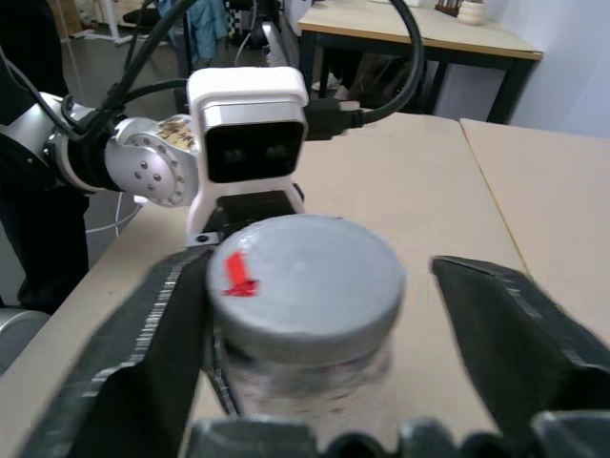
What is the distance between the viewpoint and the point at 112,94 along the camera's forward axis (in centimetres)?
23.0

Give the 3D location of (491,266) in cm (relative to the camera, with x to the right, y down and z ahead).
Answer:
(4.3, 0.9, 8.4)

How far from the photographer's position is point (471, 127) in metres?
0.66

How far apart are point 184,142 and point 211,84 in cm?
11.5

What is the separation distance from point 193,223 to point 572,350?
0.536 ft

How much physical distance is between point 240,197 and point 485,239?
1.012 feet

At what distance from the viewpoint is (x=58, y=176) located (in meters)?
0.29

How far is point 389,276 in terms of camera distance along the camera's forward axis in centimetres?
8.8

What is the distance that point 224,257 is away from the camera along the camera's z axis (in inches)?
3.64

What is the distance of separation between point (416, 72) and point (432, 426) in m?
0.17

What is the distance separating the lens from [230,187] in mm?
180

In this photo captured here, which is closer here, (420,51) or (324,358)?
(324,358)

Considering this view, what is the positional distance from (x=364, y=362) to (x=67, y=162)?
0.29 m

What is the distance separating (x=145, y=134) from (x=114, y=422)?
0.751ft

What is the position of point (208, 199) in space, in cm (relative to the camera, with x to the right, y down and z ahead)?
(-4.5, -1.4, 18.3)

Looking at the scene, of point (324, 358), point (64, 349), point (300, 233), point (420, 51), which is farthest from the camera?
point (64, 349)

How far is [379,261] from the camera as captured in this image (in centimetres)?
9.2

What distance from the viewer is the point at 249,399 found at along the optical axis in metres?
0.09

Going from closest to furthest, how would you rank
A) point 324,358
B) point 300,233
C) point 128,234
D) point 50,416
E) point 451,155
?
1. point 50,416
2. point 324,358
3. point 300,233
4. point 128,234
5. point 451,155

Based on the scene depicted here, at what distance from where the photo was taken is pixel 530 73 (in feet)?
3.73

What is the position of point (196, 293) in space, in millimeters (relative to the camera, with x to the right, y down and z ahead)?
(-24, 15, 86)

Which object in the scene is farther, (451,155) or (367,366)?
(451,155)
